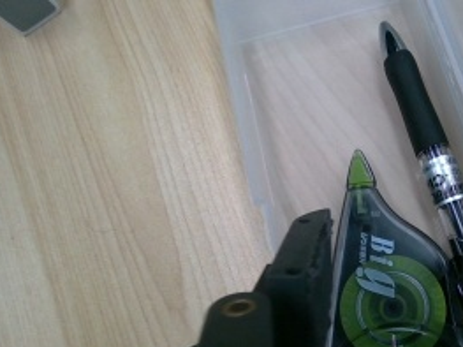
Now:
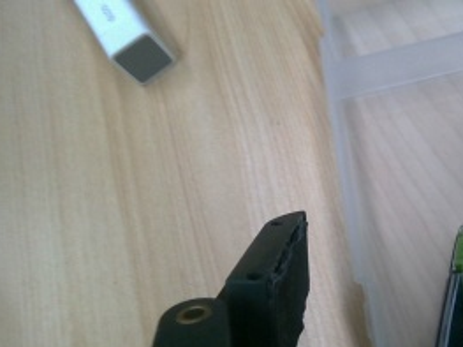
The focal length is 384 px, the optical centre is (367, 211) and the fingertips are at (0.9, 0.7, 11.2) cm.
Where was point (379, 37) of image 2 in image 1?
out of view
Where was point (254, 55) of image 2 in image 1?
[147, 3]
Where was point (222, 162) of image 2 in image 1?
[122, 111]
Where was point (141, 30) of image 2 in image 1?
out of view
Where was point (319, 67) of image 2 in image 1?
[213, 12]
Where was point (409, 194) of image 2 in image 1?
[308, 130]
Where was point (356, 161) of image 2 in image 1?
[257, 102]
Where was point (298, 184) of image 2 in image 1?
[202, 127]
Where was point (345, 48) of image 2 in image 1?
out of view
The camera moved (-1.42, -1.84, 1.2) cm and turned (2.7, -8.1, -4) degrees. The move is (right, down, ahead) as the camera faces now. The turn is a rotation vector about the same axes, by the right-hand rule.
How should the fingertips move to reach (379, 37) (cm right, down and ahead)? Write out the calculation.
Same point in image 1: out of view, so can't triangulate
Estimated depth ≈ 15.5 cm
Right of the camera = (x - centre x) × depth / focal length = (379 - 367) × 15.5 / 384 = 0.5 cm
Down from the camera = (y - centre y) × depth / focal length = (37 - 211) × 15.5 / 384 = -7.0 cm
From the fingertips = (right, down, depth) - fingertips = (0.5, -7.0, 15.5) - (0.9, 0.7, 11.2) = (-0.4, -7.7, 4.3) cm
Between the fingers? no
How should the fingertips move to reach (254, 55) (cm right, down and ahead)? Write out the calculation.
Same point in image 1: (147, 3)
Lens distortion: small
Without the rotation = (147, 3) rotated by (-2.7, 8.1, 4) degrees = (231, 26)
Parallax in y = 26 - 55 = -29 px
Pixels from centre = 26 - 211 = -185 px
Depth = (focal length × move down - pixels from centre × move ahead) / parallax = (384 × (-1.84) - (-185) × 1.2) / (-29) = (-706.56 - (-222)) / (-29) = -484.56 / (-29) = 16.7 cm
Right of the camera = (x - centre x) × depth / focal length = (254 - 367) × 16.7 / 384 = -4.9 cm
Down from the camera = (y - centre y) × depth / focal length = (55 - 211) × 16.7 / 384 = -6.8 cm
From the fingertips = (right, down, depth) - fingertips = (-4.9, -6.8, 16.7) - (0.9, 0.7, 11.2) = (-5.8, -7.5, 5.5) cm
Between the fingers? no
